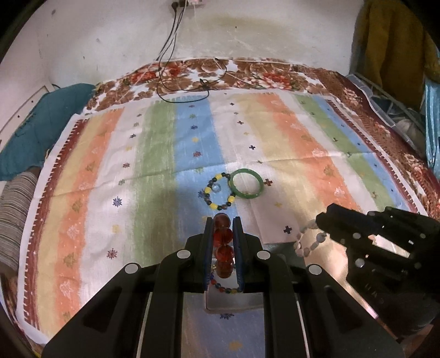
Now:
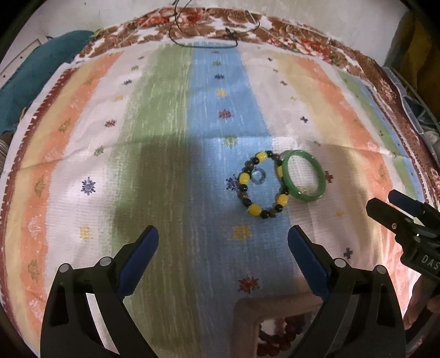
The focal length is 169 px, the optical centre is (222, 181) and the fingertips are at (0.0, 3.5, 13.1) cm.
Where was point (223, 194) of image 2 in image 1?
[196, 200]
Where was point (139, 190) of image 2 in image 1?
[149, 202]
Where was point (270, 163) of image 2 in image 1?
[224, 179]
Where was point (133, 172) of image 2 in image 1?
[145, 193]
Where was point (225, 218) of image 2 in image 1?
[197, 212]
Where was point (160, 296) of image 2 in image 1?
[161, 255]
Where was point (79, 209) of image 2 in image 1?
[111, 215]
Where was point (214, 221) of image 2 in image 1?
[191, 215]
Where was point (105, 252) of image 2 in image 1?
[129, 237]
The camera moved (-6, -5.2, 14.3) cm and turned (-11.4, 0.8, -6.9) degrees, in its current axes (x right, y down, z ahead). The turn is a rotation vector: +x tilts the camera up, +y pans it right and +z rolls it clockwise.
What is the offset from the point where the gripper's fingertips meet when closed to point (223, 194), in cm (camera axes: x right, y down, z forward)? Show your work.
Same point in image 1: (196, 200)
Lens distortion: small
Corrected for the turn = (196, 200) rotated by (11.4, -0.8, 6.9) degrees = (194, 163)
Parallax in y = 163 - 194 = -31 px
Pixels from centre = 163 - 181 = -18 px
Depth = (focal length * move down - pixels from centre * move ahead) / parallax = (169 * (-5.2) - (-18) * 14.3) / (-31) = (-878.8 - (-257.4)) / (-31) = -621.4 / (-31) = 20.0 cm
Right of the camera = (x - centre x) * depth / focal length = (223 - 222) * 20.0 / 169 = 0.1 cm
Down from the camera = (y - centre y) * depth / focal length = (194 - 181) * 20.0 / 169 = 1.5 cm
Offset = (right, down, depth) - fingertips = (0.1, 1.5, 20.0) - (0.0, 3.5, 13.1) = (0.1, -2.0, 6.9) cm
Is that point where the fingertips would close? no
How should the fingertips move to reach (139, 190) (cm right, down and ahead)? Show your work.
Same point in image 1: (149, 202)
Lens distortion: small
Corrected for the turn = (149, 202) rotated by (11.4, -0.8, 6.9) degrees = (146, 159)
Parallax in y = 159 - 190 = -31 px
Pixels from centre = 159 - 181 = -22 px
Depth = (focal length * move down - pixels from centre * move ahead) / parallax = (169 * (-5.2) - (-22) * 14.3) / (-31) = (-878.8 - (-314.6)) / (-31) = -564.2 / (-31) = 18.2 cm
Right of the camera: about -9.9 cm
Down from the camera: about 1.0 cm
Offset = (right, down, depth) - fingertips = (-9.9, 1.0, 18.2) - (0.0, 3.5, 13.1) = (-9.9, -2.5, 5.1) cm
Is that point where the fingertips would close? no
